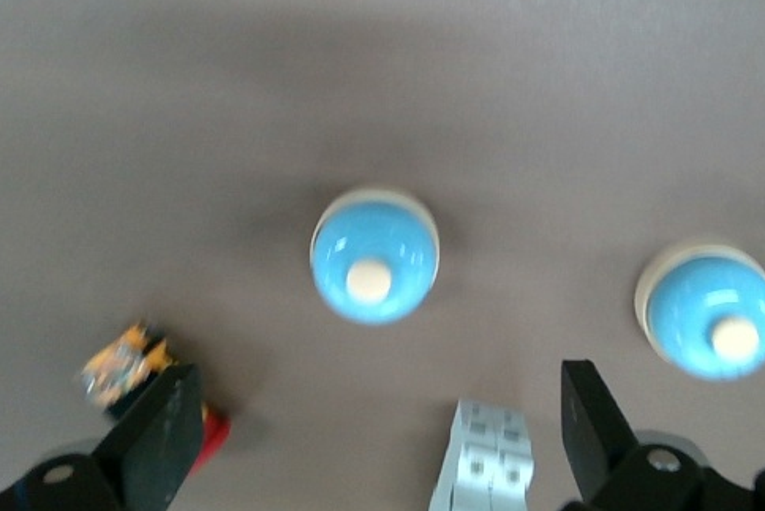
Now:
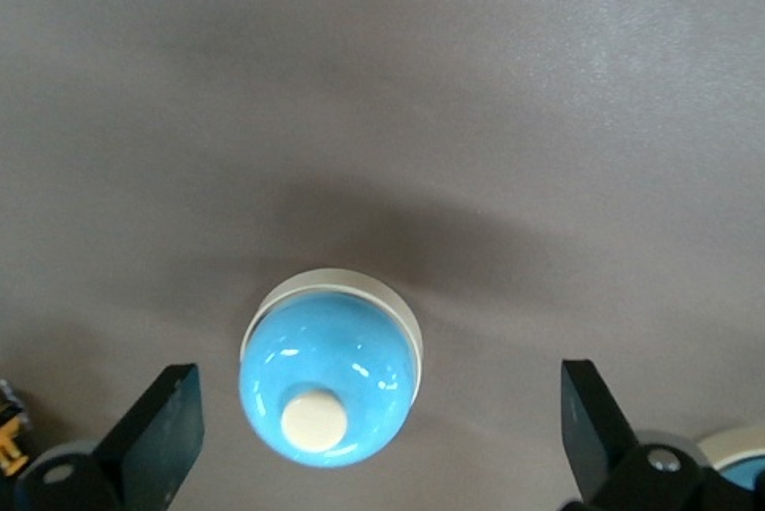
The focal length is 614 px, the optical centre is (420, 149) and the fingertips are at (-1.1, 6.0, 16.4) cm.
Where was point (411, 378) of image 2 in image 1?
[432, 252]
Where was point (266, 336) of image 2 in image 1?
[325, 240]
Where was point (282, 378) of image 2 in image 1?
[340, 262]
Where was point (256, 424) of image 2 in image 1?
[327, 299]
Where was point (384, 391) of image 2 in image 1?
[414, 262]
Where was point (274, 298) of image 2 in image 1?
[326, 214]
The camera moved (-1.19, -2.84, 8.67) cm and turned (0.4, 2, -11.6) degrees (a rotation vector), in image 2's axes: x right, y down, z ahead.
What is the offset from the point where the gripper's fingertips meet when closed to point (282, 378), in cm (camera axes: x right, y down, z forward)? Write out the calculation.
Match in image 1: (340, 262)
Lens distortion: small
Without the rotation = (340, 262) rotated by (-0.4, -2, 11.6) degrees = (296, 246)
Disparity in y = 246 - 378 = -132 px
Pixels from centre = 246 - 149 = 97 px
Depth = (focal length * move down - pixels from centre * move ahead) / disparity = (614 * (-2.84) - 97 * 8.67) / (-132) = (-1743.76 - 840.99) / (-132) = -2584.75 / (-132) = 19.6 cm
Right of the camera = (x - centre x) * depth / focal length = (282 - 420) * 19.6 / 614 = -4.4 cm
Down from the camera = (y - centre y) * depth / focal length = (378 - 149) * 19.6 / 614 = 7.3 cm
Offset = (right, down, depth) - fingertips = (-4.4, 7.3, 19.6) - (-1.1, 6.0, 16.4) = (-3.3, 1.3, 3.2) cm
Between the fingers? no
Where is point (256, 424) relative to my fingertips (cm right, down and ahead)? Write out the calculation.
Match in image 1: (327, 299)
Lens distortion: small
Without the rotation = (327, 299) rotated by (-0.4, -2, 11.6) degrees = (276, 280)
Disparity in y = 280 - 424 = -144 px
Pixels from centre = 280 - 149 = 131 px
Depth = (focal length * move down - pixels from centre * move ahead) / disparity = (614 * (-2.84) - 131 * 8.67) / (-144) = (-1743.76 - 1135.77) / (-144) = -2879.53 / (-144) = 20.0 cm
Right of the camera = (x - centre x) * depth / focal length = (256 - 420) * 20.0 / 614 = -5.3 cm
Down from the camera = (y - centre y) * depth / focal length = (424 - 149) * 20.0 / 614 = 9.0 cm
Offset = (right, down, depth) - fingertips = (-5.3, 9.0, 20.0) - (-1.1, 6.0, 16.4) = (-4.2, 3.0, 3.6) cm
Between the fingers? no
